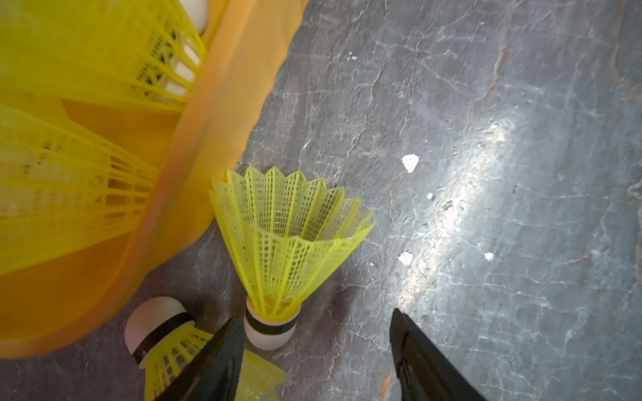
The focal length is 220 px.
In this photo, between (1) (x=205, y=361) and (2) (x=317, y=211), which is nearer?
(1) (x=205, y=361)

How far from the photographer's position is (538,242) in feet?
0.39

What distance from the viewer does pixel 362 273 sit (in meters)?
0.12

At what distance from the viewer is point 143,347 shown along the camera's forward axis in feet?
0.34

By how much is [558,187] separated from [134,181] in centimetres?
19.8

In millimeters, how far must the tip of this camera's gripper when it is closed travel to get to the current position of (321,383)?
61

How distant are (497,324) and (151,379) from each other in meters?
0.17

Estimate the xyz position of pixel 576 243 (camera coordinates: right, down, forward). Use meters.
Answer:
(0.137, 0.022, 0.119)

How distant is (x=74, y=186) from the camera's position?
7.2cm

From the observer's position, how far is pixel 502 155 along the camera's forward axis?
117 mm

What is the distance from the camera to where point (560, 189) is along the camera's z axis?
4.61 inches

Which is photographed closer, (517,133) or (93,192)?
(93,192)

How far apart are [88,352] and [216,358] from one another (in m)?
0.13

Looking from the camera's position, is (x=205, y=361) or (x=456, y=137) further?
(x=456, y=137)

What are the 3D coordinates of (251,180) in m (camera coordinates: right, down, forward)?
(-0.032, -0.008, 0.111)

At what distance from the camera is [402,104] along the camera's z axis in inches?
4.63

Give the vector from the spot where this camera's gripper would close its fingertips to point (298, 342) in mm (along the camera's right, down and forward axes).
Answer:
(-11, 26, 34)

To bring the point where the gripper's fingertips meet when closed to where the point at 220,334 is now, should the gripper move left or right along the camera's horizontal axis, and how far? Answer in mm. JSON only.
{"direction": "left", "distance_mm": 35}

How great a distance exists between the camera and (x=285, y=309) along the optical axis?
9.6 centimetres

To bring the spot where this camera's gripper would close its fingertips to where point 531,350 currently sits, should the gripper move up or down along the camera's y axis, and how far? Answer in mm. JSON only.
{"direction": "down", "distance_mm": 28}

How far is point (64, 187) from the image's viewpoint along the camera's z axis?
0.07m

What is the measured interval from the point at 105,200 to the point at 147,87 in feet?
0.13

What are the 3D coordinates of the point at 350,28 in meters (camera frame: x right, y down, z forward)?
(0.017, -0.082, 0.116)

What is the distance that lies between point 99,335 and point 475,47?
0.26 m
